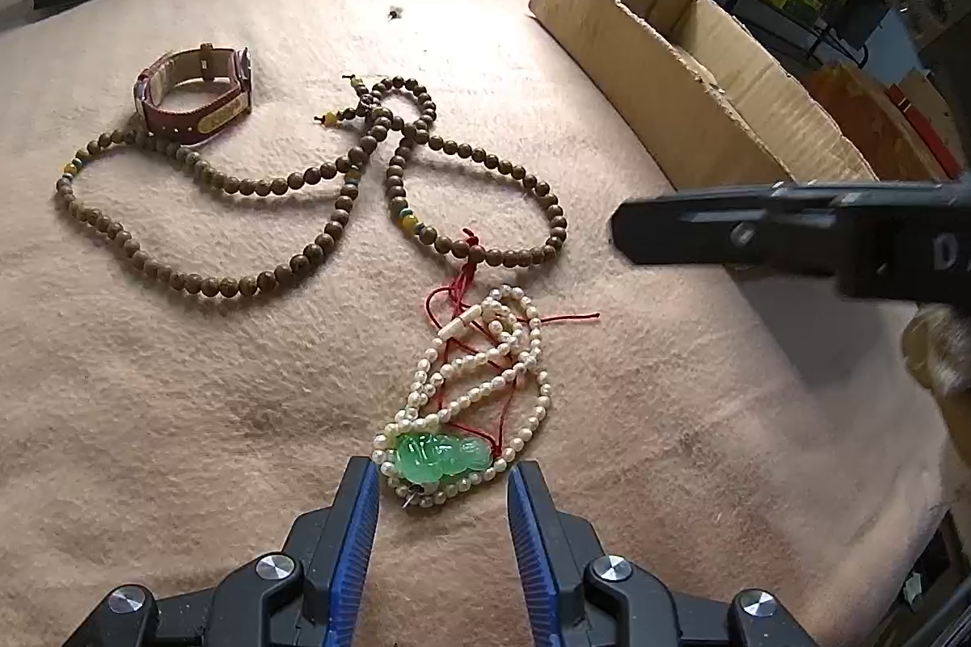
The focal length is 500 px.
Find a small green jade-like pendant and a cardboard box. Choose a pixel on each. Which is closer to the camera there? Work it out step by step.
Small green jade-like pendant: pixel (426, 459), depth ≈ 14.7 cm
Cardboard box: pixel (700, 90), depth ≈ 19.7 cm
Depths: 14.7 < 19.7
Closer to the camera: small green jade-like pendant
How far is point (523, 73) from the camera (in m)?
0.264
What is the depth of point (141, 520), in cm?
12.1
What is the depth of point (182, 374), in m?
0.143
